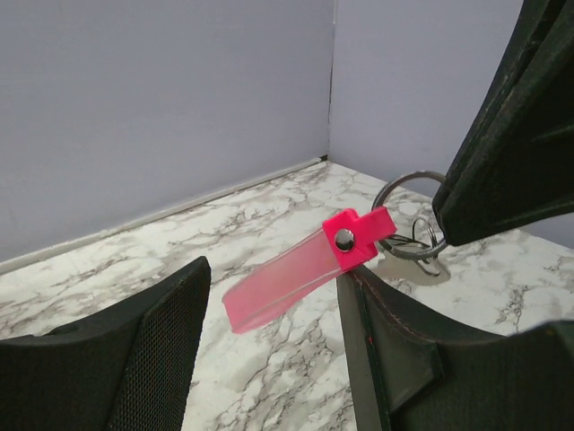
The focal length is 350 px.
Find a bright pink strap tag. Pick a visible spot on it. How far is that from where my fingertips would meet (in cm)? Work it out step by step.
Where the fingertips would meet: pixel (273, 264), depth ≈ 14.9 cm
Bright pink strap tag: pixel (288, 277), depth ≈ 13.6 cm
Forward = object depth − fingertip depth = 13.6 − 14.9 = -1.3 cm
Right of the fingertips ≈ 0.6 cm
Down from the fingertips ≈ 0.4 cm
Distance = √(forward² + right² + down²) = √((-1.3)² + 0.6² + 0.4²) = 1.5 cm
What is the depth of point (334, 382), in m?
0.342
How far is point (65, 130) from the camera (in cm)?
50.6
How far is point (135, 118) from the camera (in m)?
0.568
